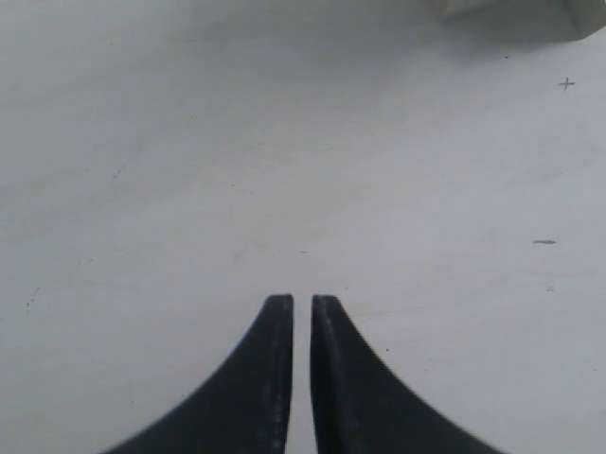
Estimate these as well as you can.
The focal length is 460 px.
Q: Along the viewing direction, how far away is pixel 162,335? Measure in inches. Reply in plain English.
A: It's roughly 13.9 inches from the lens.
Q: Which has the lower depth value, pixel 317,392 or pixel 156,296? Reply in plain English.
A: Pixel 317,392, I think.
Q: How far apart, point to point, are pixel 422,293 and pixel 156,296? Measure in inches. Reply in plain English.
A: It comes to 7.7 inches.
